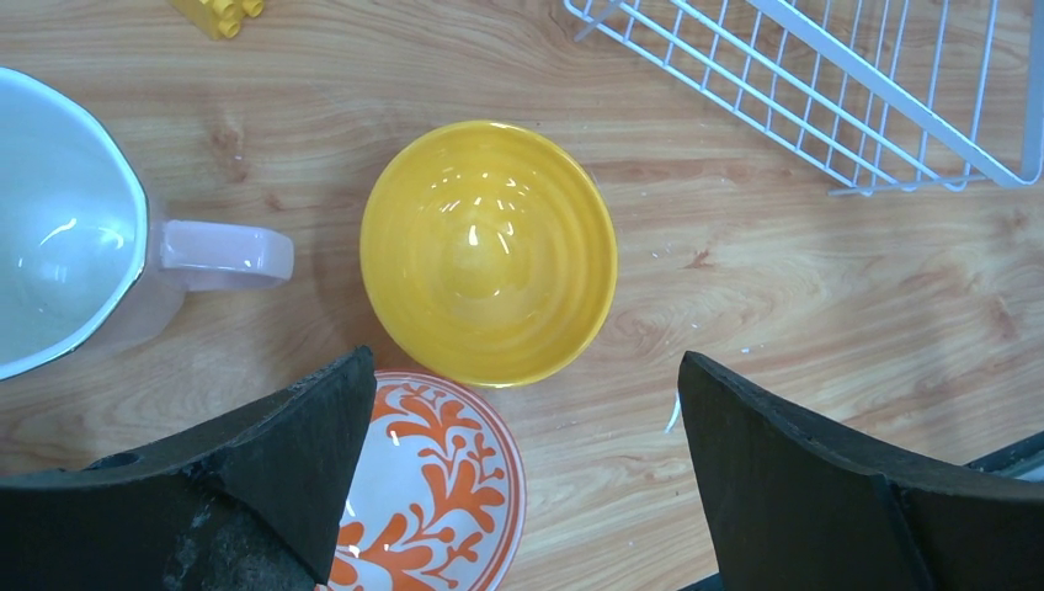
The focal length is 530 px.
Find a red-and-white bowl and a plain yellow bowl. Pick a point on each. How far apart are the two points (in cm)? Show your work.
Red-and-white bowl: pixel (431, 493), depth ≈ 25.9 cm
Plain yellow bowl: pixel (489, 250), depth ≈ 28.1 cm
Gap in the image plane ≈ 12.3 cm
Depth gap = 28.1 − 25.9 = 2.2 cm
Total distance = √(gap in the image plane² + depth gap²) = √(12.3² + 2.2²) = 12.5 cm
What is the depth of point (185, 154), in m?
0.245
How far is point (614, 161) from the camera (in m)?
0.338
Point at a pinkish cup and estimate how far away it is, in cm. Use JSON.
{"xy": [74, 246], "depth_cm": 22.0}
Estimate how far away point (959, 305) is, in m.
0.468
